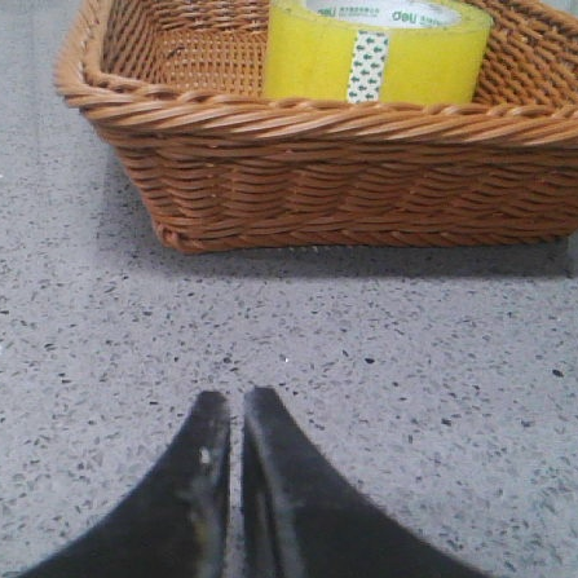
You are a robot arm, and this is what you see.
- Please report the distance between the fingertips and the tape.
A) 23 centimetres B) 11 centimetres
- A)
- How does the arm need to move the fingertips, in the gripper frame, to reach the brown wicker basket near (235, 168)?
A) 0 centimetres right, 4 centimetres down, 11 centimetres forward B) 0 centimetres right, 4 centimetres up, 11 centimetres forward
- B)
